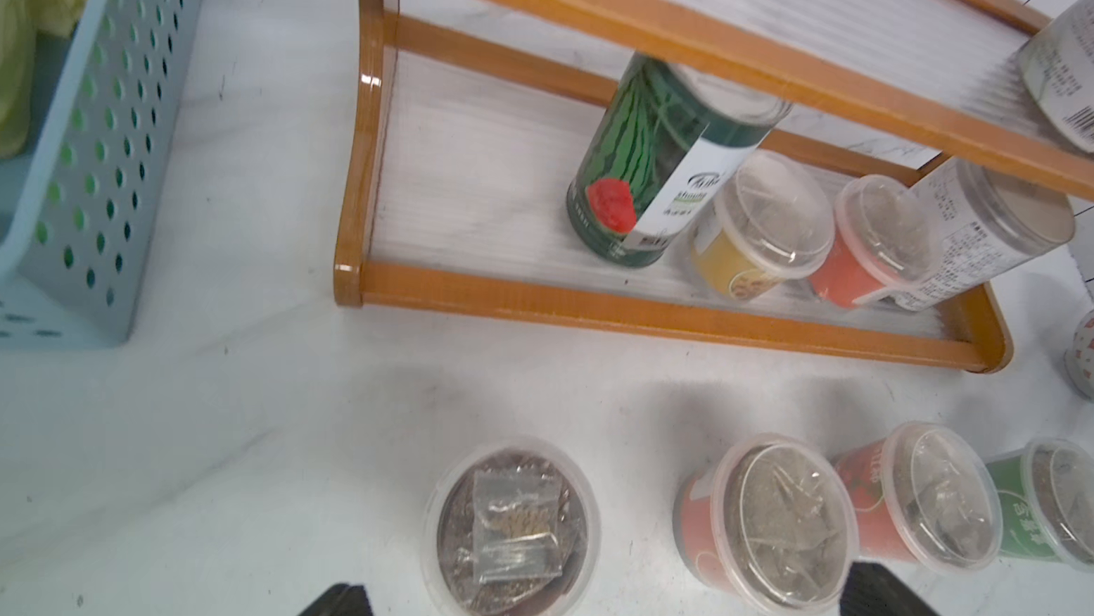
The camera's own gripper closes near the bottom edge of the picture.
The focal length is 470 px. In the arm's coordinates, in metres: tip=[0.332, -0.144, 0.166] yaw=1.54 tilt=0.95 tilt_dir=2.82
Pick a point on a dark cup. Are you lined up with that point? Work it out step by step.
Dark cup: pixel (511, 536)
Spot straight below the gripper: (480, 579)
Gap right in the image ~ 0.011 m
Gap up in the image ~ 0.013 m
Image right, in the arm's axes = (cos(yaw), sin(yaw)) = (cos(1.54), sin(1.54)) = (0.031, 1.000)
Image up, in the arm's axes = (-sin(yaw), cos(yaw)) = (-1.000, 0.031)
Move = gap right * image right + gap up * image up = 0.011 * (0.031, 1.000) + 0.013 * (-1.000, 0.031) = (-0.013, 0.011) m
Target = tip + move = (0.332, -0.144) + (-0.013, 0.011) = (0.319, -0.133) m
Length of the move = sqrt((-0.013)**2 + 0.011**2) = 0.017 m
Lined up (within 0.02 m)? 0.017 < 0.02, so yes
